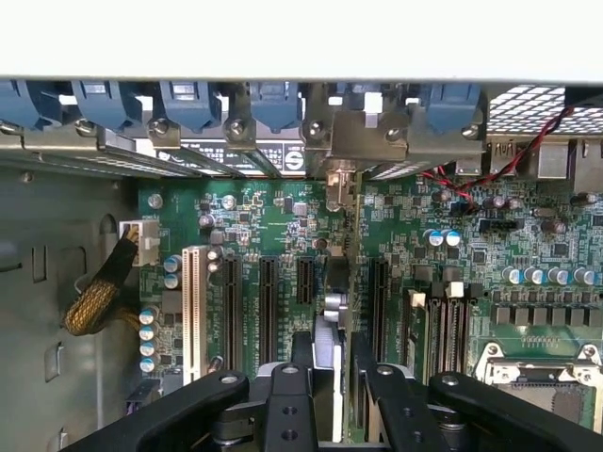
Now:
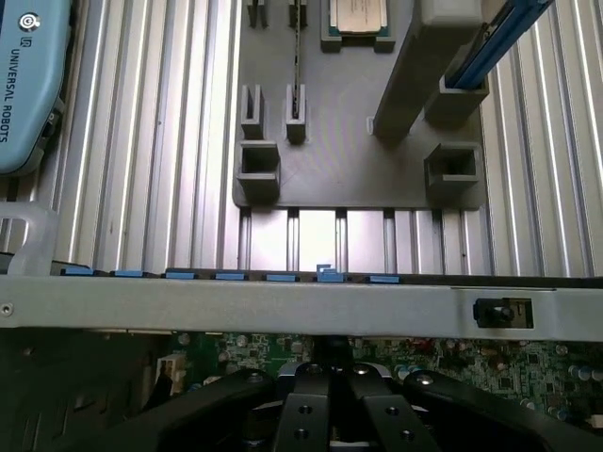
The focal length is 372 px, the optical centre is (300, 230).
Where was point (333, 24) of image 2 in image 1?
out of view
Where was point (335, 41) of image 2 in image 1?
out of view
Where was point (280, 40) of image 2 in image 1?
out of view
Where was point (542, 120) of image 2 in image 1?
out of view
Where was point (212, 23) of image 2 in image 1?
out of view
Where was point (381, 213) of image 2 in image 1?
hidden
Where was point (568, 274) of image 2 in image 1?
out of view
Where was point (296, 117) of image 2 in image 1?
out of view
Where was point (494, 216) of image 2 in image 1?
hidden
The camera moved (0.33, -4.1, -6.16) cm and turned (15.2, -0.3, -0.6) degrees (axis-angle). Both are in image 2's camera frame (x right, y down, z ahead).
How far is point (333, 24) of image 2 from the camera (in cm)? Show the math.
Same point in image 1: out of view, so can't triangulate
Depth ≈ 31.4 cm
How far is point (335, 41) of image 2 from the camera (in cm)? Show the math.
Same point in image 1: out of view, so can't triangulate
Depth ≈ 31.7 cm
